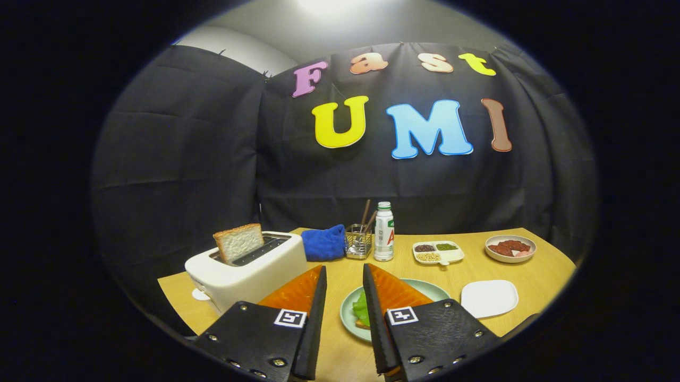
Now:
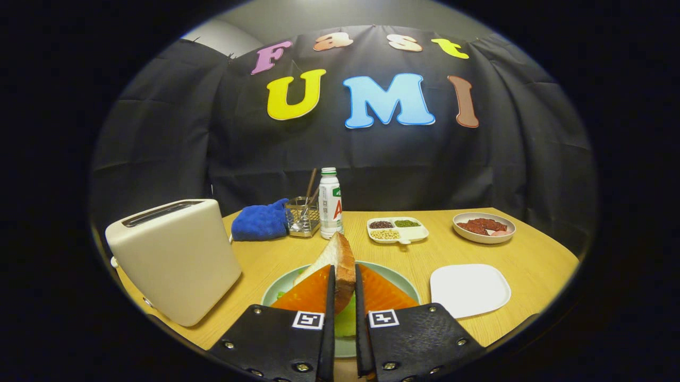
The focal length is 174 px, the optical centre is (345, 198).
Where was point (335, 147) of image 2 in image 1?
[382, 176]
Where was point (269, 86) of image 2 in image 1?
[314, 111]
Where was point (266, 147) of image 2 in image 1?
[318, 172]
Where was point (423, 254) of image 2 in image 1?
[458, 273]
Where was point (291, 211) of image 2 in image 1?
[348, 237]
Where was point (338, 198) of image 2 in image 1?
[391, 228]
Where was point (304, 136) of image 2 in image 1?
[354, 164]
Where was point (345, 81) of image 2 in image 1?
[388, 110]
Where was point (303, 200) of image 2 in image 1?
[358, 227]
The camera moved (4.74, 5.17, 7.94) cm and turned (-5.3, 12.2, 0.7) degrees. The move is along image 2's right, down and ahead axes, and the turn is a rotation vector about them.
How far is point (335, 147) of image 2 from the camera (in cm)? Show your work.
In image 1: (382, 176)
Lens distortion: too large to triangulate
Estimated depth ≈ 67.0 cm
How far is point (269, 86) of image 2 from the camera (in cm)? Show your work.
In image 1: (314, 111)
Lens distortion: too large to triangulate
Estimated depth ≈ 67.3 cm
